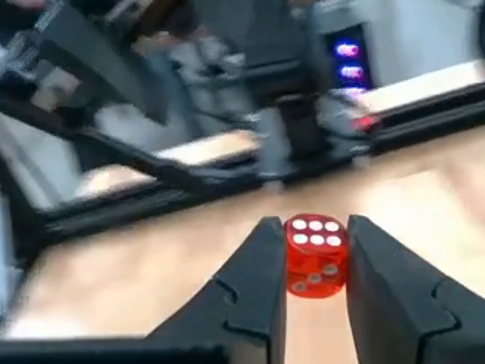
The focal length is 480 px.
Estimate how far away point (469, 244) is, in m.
0.400
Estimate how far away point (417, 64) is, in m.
2.546
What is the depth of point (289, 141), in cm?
56.2
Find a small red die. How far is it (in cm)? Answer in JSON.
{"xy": [315, 275], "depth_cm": 9.8}
